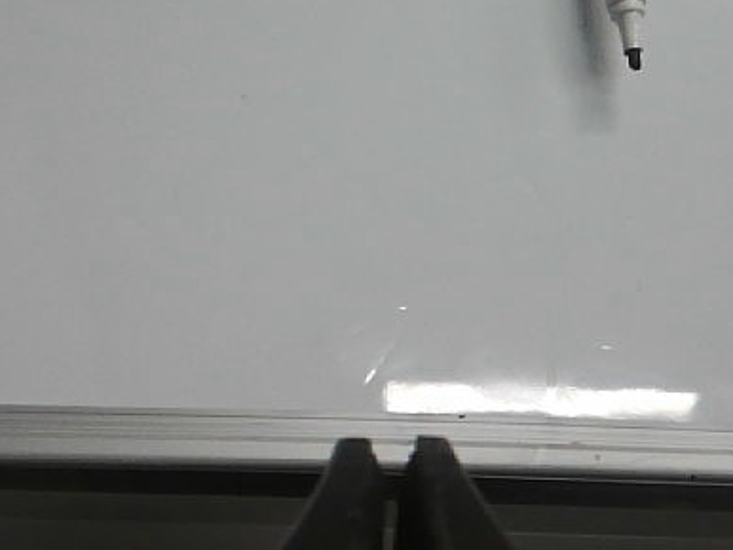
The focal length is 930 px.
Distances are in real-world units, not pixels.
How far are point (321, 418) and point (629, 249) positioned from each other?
12.9 centimetres

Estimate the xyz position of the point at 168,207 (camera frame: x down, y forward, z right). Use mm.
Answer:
(-25, 343, -72)

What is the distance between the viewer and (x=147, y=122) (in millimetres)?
350

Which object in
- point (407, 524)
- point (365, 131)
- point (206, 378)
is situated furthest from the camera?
point (365, 131)

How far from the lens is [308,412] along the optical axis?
0.330 meters

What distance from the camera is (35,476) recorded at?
0.338 metres

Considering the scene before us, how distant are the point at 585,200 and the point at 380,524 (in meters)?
0.275

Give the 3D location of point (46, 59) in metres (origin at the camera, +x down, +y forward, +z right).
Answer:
(-0.081, 0.354, -0.120)

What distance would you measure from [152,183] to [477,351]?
5.26 inches

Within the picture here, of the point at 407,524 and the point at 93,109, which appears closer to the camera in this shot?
the point at 407,524

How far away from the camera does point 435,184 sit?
34.9cm

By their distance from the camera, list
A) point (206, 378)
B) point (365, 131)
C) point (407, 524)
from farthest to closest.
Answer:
point (365, 131) → point (206, 378) → point (407, 524)

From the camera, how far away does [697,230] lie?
0.349 meters

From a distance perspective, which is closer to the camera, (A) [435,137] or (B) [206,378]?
(B) [206,378]

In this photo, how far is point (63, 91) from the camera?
0.352 m

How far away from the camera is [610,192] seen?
351 millimetres

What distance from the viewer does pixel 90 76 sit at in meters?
0.353

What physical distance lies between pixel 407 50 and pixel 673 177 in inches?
4.45

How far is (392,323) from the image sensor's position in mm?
337

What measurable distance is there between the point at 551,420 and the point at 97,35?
22.2 cm

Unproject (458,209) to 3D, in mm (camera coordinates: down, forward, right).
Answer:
(-24, 347, 34)

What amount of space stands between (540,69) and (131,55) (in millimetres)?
157

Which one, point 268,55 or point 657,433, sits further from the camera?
point 268,55
